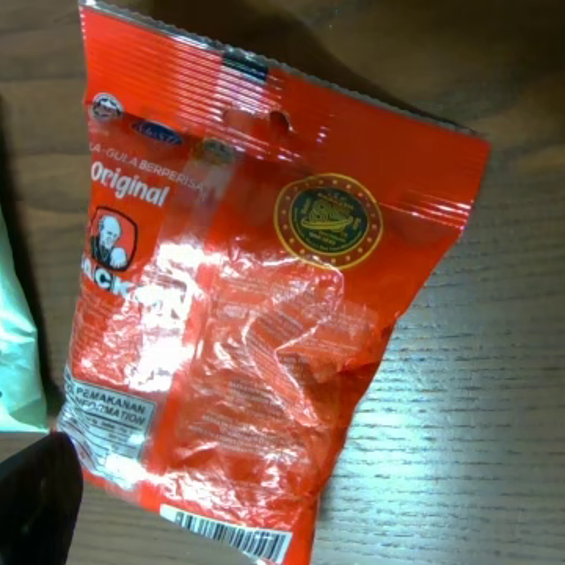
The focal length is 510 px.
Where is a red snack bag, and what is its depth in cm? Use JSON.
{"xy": [286, 193], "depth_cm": 13.6}
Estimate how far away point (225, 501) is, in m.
0.16
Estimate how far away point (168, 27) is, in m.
0.13
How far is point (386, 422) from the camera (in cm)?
17.6
